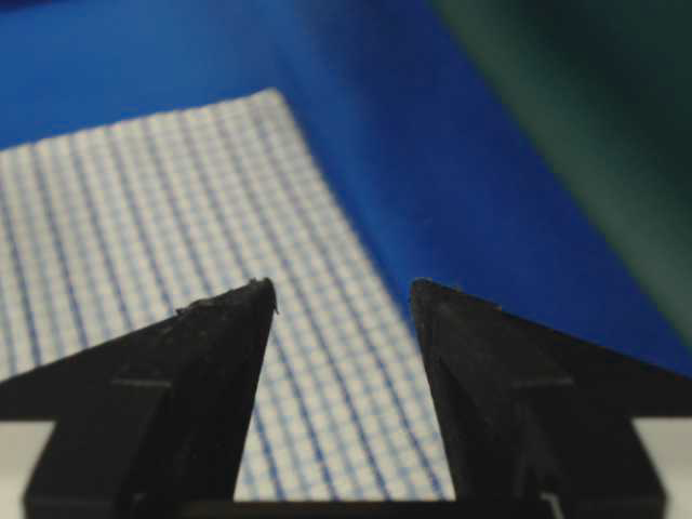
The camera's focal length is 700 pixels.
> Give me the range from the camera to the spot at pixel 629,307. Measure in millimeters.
Its depth is about 479 millimeters.
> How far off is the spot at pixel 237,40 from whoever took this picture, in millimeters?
Close to 612 millimeters.
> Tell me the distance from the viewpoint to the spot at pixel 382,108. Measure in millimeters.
It's about 576 millimeters away.
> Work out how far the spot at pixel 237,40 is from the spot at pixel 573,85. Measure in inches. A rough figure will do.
Roughly 11 inches in a straight line.
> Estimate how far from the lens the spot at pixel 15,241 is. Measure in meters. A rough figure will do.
Around 0.46 meters.
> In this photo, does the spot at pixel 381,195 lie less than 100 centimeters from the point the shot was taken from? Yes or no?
Yes.
